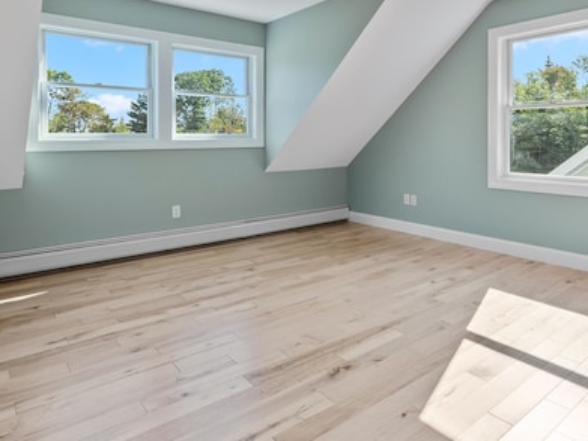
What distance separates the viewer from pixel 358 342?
2493 millimetres

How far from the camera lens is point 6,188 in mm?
3721

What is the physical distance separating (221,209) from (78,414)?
9.99ft

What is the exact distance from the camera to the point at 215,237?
483 centimetres

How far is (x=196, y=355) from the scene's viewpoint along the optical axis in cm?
243

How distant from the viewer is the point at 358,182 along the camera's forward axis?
566cm

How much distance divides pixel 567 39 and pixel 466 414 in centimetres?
325

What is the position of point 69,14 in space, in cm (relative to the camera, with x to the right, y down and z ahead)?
(-181, -169, 373)

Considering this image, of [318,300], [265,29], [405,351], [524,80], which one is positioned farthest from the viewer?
[265,29]

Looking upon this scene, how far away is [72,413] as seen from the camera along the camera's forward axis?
1.98 meters

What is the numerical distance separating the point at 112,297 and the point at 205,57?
2562 millimetres

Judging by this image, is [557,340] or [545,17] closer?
[557,340]

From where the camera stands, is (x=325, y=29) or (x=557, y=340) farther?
(x=325, y=29)

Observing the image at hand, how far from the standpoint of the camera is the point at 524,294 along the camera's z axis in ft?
10.2

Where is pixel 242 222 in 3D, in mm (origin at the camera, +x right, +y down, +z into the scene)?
(-541, 2, 5025)

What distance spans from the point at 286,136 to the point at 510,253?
8.10 feet

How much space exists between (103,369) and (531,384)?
200 centimetres

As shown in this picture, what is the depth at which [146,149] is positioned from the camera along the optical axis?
170 inches

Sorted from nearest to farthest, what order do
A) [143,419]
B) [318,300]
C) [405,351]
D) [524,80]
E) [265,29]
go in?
[143,419]
[405,351]
[318,300]
[524,80]
[265,29]

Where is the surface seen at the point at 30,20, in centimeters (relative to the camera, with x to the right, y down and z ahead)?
(-147, -113, 259)

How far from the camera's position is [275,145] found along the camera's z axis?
4.88 metres

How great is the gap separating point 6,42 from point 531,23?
12.7 feet
